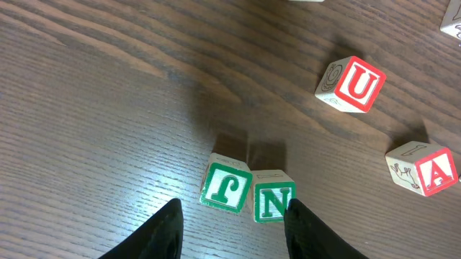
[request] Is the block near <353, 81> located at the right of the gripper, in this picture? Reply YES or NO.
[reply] YES
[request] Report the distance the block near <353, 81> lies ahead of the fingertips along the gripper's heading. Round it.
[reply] 9 cm
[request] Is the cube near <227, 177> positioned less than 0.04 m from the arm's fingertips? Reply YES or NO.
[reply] NO
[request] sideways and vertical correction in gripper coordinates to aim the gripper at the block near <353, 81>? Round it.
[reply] right: 8 cm, up: 3 cm
